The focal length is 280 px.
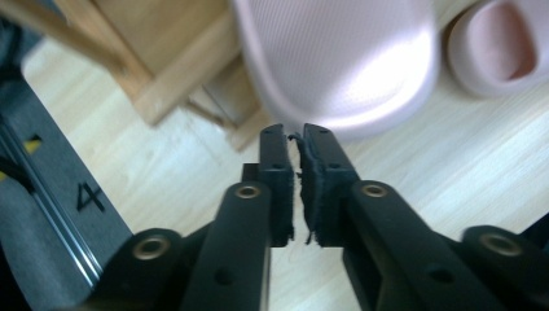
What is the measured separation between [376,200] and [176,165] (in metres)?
0.340

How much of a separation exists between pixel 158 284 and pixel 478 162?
1.198 ft

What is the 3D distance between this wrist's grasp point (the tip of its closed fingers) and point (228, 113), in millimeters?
266

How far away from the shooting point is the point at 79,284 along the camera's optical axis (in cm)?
128.0

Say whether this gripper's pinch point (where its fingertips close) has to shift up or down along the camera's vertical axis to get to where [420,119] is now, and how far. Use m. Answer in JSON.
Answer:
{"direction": "up", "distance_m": 0.037}

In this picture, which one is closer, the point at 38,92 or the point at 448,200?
the point at 448,200

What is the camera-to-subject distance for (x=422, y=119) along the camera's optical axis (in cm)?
32.7

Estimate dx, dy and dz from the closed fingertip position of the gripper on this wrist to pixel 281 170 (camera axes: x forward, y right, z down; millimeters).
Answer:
(-21, -3, 9)

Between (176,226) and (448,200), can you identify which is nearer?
(448,200)

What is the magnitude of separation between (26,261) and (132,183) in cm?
143.0

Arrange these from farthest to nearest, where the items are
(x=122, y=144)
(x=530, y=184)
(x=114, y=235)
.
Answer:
(x=114, y=235) > (x=122, y=144) > (x=530, y=184)

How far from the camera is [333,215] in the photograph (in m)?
0.088

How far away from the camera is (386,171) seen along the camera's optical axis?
331 millimetres

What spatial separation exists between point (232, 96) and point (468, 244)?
1.082ft

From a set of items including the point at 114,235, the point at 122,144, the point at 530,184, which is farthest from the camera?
the point at 114,235

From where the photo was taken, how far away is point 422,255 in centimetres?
5.4

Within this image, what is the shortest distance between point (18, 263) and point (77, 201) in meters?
0.427

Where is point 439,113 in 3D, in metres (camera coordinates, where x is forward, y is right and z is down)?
(0.324, 0.191, -0.049)

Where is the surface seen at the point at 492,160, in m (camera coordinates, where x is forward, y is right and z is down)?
(0.313, 0.245, 0.005)

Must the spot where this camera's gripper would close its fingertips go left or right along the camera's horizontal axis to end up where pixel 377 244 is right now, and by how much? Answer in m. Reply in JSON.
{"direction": "right", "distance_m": 0.018}

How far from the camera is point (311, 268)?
13.36 inches

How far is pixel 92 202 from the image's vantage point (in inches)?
50.41

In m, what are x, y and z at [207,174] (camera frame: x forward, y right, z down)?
(0.366, -0.087, 0.024)

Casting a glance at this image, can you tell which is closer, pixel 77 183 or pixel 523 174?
pixel 523 174

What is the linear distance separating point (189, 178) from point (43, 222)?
139.0cm

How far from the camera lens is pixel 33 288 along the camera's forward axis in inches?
51.68

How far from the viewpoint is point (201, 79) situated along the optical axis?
0.626ft
